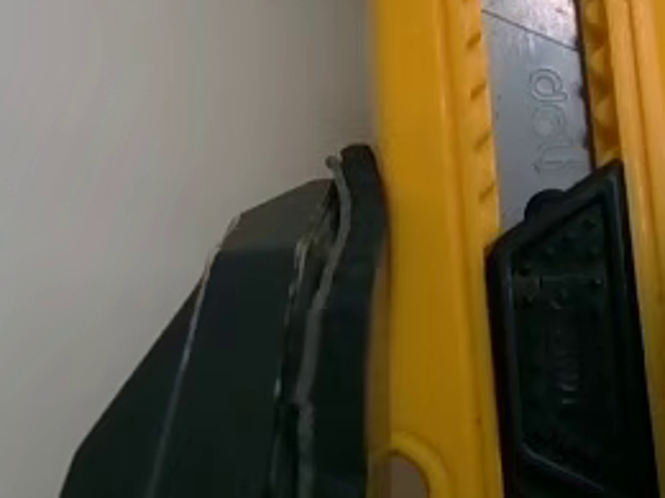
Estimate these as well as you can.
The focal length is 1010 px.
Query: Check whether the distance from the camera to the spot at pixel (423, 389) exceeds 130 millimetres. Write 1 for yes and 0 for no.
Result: 0
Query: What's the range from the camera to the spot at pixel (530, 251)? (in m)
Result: ~0.088 metres.
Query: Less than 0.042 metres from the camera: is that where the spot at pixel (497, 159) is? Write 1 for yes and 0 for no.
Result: 0
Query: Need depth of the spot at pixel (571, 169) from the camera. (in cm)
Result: ~9.2 centimetres.
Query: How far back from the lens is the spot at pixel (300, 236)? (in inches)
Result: ~3.0 inches.
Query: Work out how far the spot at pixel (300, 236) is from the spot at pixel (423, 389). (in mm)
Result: ~20 millimetres.
